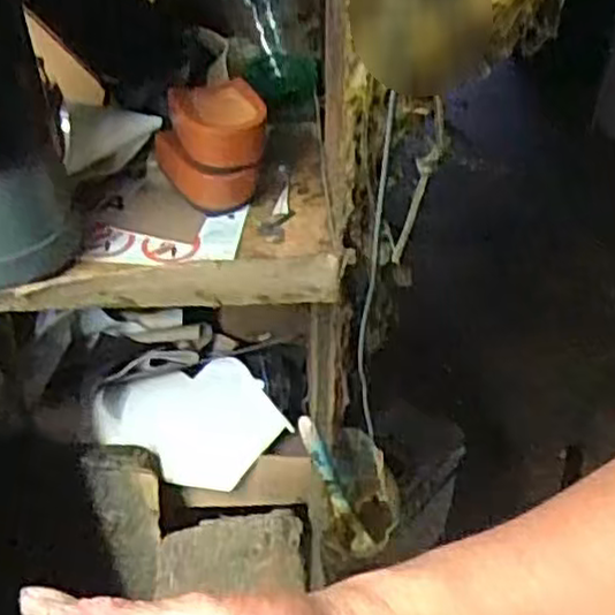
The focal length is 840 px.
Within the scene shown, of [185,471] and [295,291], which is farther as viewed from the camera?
[185,471]

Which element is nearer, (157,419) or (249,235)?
(249,235)

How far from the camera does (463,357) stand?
1184 millimetres

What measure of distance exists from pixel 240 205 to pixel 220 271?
0.262 feet

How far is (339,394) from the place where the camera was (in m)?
0.651

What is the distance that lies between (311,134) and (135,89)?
5.86 inches

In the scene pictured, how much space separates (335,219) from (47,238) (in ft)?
0.577

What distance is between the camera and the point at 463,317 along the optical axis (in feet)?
3.680

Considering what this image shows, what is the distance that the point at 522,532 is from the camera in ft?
1.189

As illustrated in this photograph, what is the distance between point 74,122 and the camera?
0.581 m

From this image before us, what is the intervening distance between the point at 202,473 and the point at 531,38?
439 millimetres

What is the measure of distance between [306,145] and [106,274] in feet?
0.776

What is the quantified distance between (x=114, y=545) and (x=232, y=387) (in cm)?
16.2

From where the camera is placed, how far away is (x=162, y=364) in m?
0.727

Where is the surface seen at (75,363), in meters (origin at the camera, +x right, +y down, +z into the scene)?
(-0.207, 0.050, 0.755)

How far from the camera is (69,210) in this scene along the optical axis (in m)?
0.503

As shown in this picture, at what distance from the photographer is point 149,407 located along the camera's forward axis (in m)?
0.729

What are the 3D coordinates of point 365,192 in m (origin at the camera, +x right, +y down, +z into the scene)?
(0.037, -0.073, 0.535)

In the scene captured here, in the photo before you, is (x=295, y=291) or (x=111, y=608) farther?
(x=295, y=291)

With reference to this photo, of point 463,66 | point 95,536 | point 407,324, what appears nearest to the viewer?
point 463,66

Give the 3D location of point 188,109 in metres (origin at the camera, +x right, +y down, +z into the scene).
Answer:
(-0.078, -0.129, 0.548)

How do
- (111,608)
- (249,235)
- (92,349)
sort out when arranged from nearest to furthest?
(111,608) → (249,235) → (92,349)

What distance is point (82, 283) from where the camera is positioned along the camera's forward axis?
1.693 feet
